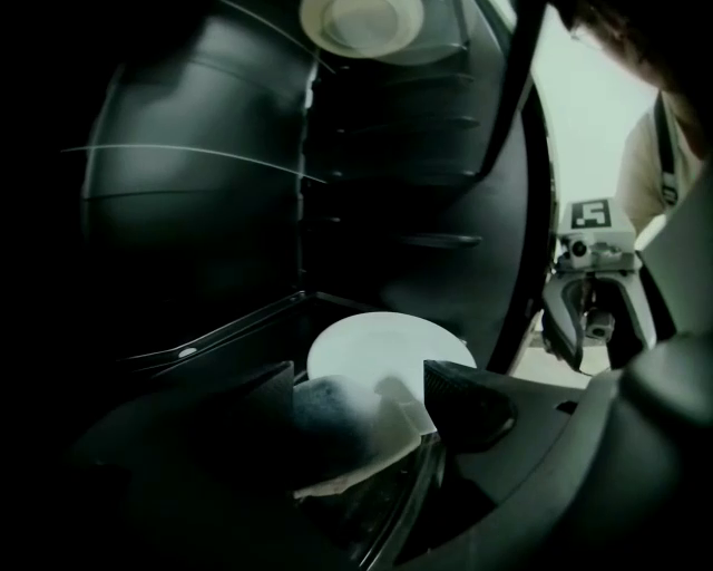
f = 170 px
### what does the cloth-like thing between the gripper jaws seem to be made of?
Fabric, by the look of it

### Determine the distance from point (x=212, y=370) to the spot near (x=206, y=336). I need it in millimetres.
~57 mm

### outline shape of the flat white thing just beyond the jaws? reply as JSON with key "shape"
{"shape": "round"}

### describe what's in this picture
A wrist-camera view inside a dark, glossy compartment, with gripper jaws around a soft cloth-like item next to a white disc, and a second gripper and part of a person outside on the right.

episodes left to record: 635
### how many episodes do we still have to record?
There are 635 episodes left to record.

